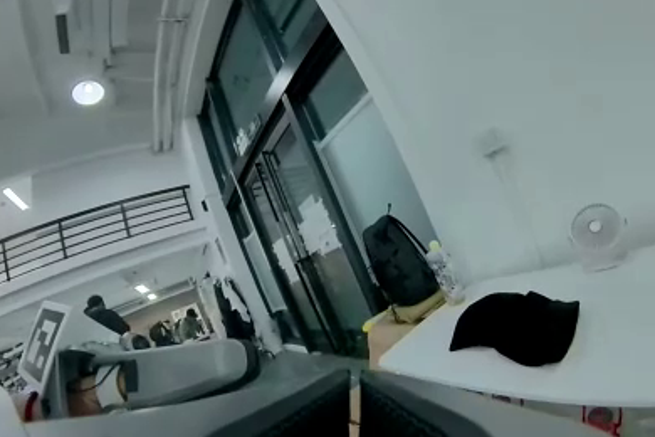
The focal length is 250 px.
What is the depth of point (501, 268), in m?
0.962
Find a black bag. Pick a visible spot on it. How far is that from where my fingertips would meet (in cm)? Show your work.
Where the fingertips would meet: pixel (339, 368), depth ≈ 10.7 cm
Black bag: pixel (397, 254), depth ≈ 105.6 cm
Ahead = object depth − fingertip depth = 105.6 − 10.7 = 94.9 cm
Right of the fingertips ≈ 18.5 cm
Down from the fingertips ≈ -3.0 cm
Straight-line distance = √(ahead² + right² + down²) = √(94.9² + 18.5² + (-3.0)²) = 96.7 cm
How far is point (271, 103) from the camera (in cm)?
216.9
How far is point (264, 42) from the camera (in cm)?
204.2
